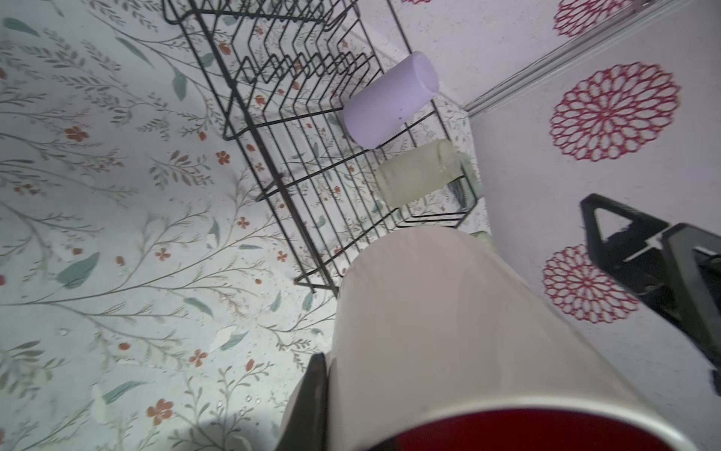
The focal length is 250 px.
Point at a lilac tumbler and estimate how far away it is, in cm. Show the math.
Location: (391, 99)
Endpoints: (376, 80), (406, 121)
Size in the image = sqrt((406 - 376)^2 + (121 - 80)^2) = 51 px
True size ≈ 7.1 cm
Depth = focal length * true size / size in the image = 250 * 7.1 / 51 = 34.8 cm
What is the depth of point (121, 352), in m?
0.222
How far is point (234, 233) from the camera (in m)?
0.301
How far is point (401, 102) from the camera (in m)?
0.352
